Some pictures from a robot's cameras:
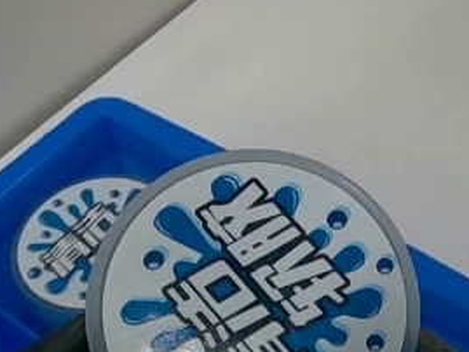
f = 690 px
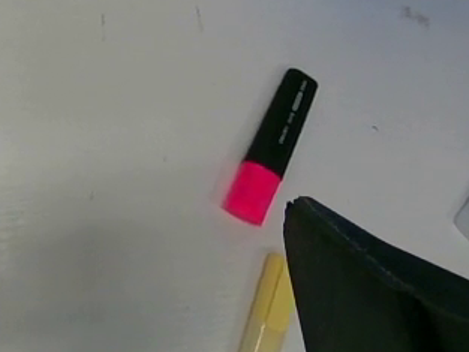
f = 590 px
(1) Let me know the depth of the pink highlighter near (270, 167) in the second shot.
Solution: about 14.6in
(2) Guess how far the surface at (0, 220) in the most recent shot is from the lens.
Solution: about 12.2in
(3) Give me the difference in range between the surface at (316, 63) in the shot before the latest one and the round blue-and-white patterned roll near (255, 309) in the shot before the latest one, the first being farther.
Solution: about 11.6in
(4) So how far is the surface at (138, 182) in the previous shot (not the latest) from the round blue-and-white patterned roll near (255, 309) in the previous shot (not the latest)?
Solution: about 5.8in
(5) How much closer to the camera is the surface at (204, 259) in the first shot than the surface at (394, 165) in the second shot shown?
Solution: 11.9in
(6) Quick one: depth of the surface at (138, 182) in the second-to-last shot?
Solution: about 10.4in
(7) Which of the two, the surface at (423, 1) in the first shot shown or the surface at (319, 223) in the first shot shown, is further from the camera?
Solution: the surface at (423, 1) in the first shot shown
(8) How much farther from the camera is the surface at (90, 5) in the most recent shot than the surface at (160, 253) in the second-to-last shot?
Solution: 8.3in
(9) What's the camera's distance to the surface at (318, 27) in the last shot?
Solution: about 16.3in
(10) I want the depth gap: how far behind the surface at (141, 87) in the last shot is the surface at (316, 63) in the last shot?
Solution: about 2.3in
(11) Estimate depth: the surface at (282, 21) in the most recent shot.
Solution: about 15.8in
